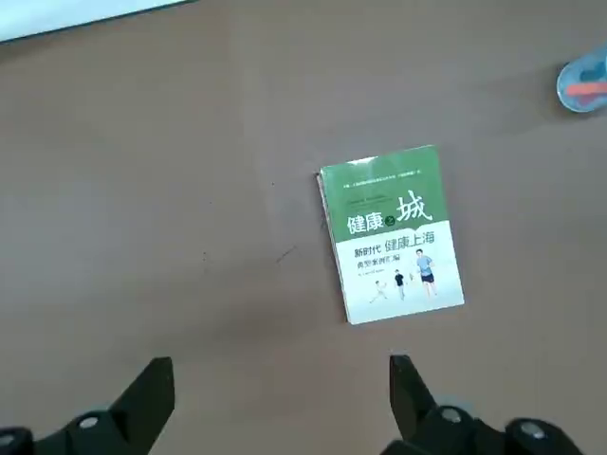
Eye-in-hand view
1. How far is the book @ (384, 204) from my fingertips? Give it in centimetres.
roughly 41.4 centimetres
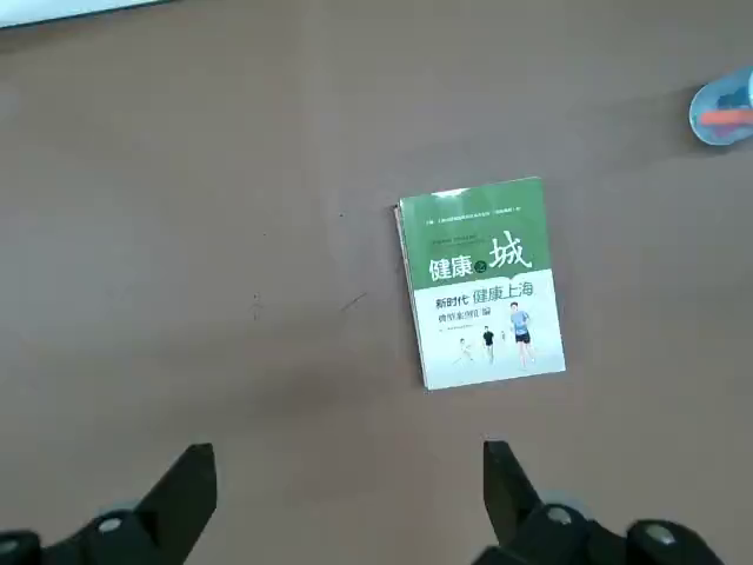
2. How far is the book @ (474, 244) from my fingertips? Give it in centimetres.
roughly 43.1 centimetres
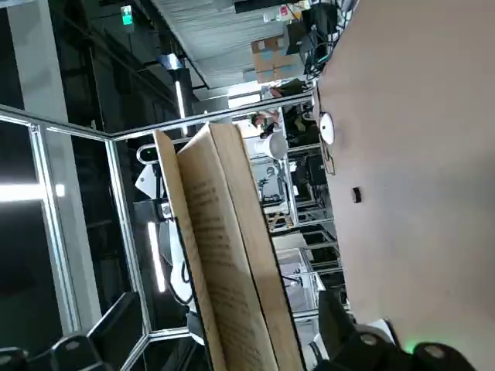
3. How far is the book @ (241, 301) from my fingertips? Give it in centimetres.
roughly 1.6 centimetres
